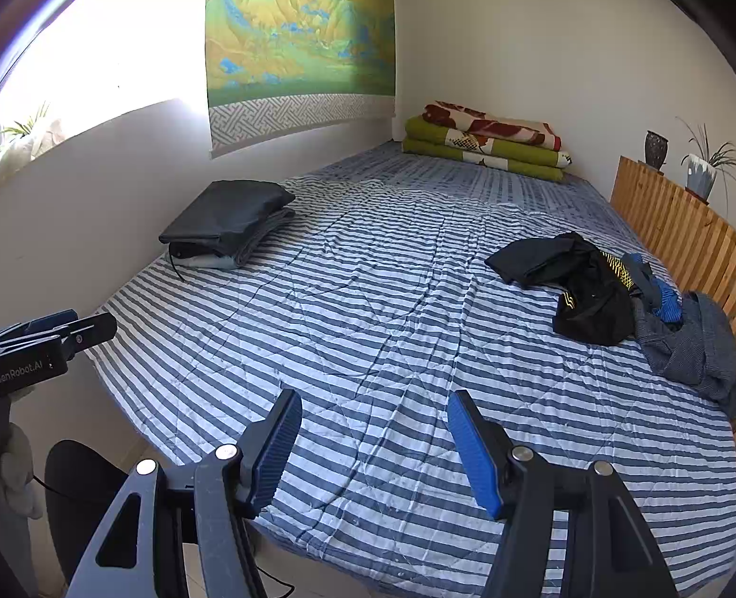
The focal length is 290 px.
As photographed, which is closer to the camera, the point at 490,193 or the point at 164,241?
the point at 164,241

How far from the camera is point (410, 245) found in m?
0.57

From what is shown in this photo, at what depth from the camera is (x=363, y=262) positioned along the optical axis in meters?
0.52

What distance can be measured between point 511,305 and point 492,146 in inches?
48.83

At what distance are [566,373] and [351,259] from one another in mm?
399

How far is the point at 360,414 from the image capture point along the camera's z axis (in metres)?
0.29

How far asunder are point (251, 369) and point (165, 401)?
0.13m

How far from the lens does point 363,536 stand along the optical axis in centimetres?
18.5

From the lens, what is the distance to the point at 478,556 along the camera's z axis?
161 mm

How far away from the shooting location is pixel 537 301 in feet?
1.39

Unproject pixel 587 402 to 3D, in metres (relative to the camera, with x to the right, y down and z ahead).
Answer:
(0.272, 0.123, 0.270)

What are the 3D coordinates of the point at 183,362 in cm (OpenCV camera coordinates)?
(-26.3, 8.6, 34.8)

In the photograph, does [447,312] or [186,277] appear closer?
[447,312]

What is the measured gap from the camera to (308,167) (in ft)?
3.97

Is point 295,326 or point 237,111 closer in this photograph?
point 295,326

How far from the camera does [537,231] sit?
25.63 inches

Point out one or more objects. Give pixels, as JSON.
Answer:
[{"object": "wooden headboard", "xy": [680, 237]}]

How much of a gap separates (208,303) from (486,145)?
1.45m
